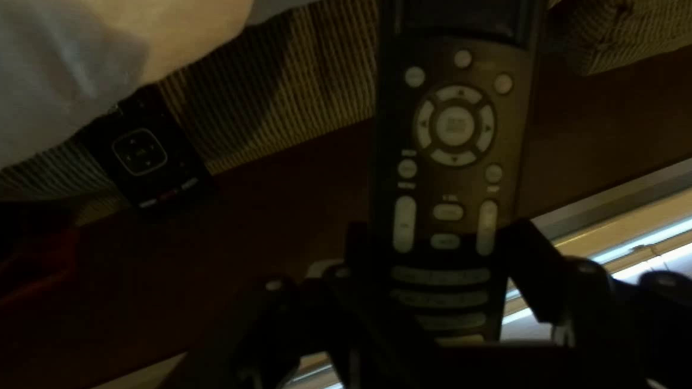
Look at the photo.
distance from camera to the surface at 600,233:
0.530 metres.
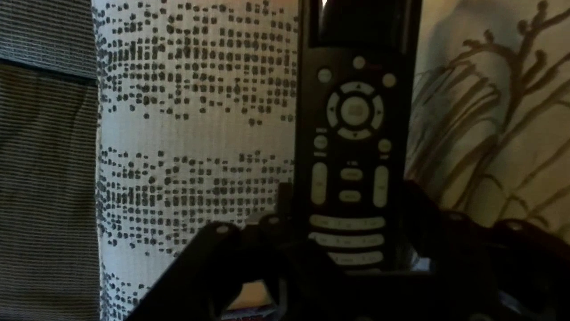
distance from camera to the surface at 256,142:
0.270 metres.
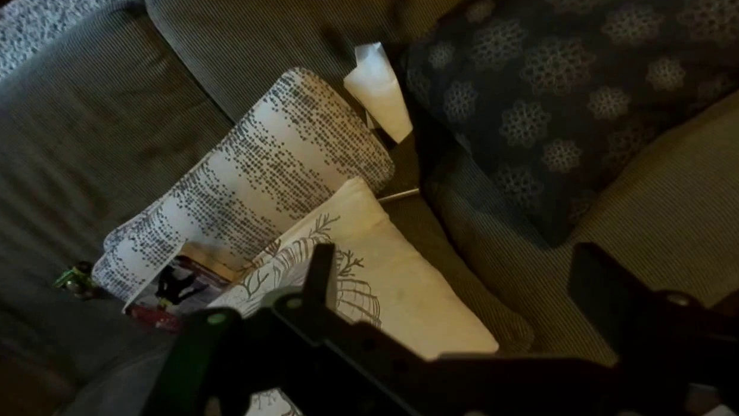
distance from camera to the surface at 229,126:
0.896 metres.
